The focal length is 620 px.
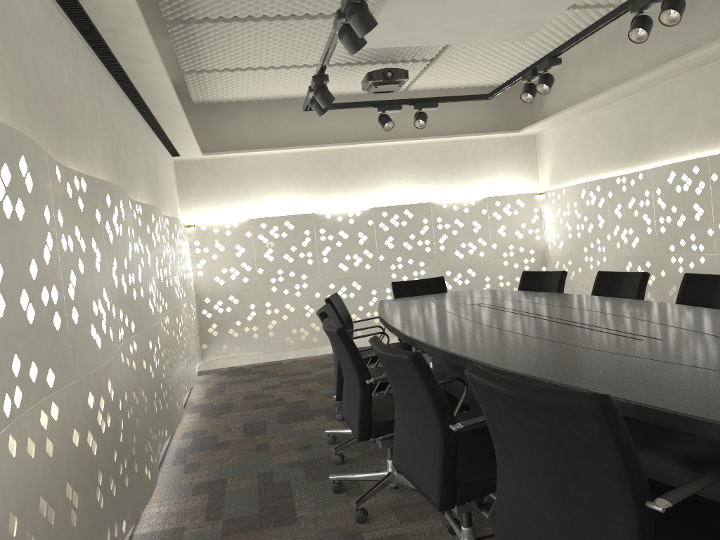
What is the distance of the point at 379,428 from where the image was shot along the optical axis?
2400 mm

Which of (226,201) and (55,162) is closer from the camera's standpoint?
(55,162)

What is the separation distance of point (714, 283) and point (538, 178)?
3829mm

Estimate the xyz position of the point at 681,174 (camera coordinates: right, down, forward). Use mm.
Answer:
(2252, -667, 4365)

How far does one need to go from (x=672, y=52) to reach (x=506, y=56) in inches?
50.7

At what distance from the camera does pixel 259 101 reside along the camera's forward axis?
6066 mm

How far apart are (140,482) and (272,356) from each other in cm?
367

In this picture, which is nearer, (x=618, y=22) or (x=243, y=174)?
(x=618, y=22)

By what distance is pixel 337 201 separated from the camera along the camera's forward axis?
623 centimetres

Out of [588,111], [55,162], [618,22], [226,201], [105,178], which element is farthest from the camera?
[226,201]

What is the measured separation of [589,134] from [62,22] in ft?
15.0

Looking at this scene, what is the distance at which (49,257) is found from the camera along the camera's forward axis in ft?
5.44

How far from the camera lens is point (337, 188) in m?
6.22

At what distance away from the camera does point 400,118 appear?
6.32 meters

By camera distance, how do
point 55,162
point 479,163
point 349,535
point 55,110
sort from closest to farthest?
1. point 55,162
2. point 55,110
3. point 349,535
4. point 479,163

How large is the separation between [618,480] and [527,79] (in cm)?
341

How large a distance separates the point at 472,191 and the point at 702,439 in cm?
506

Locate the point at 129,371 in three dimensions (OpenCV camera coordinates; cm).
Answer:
(-96, 42, 259)

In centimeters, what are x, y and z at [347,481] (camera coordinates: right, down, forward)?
(-6, 96, 282)

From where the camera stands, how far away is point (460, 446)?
200 centimetres

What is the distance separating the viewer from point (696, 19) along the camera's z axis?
419 centimetres

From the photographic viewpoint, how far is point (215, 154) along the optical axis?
5.77m

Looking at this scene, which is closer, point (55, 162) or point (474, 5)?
point (55, 162)
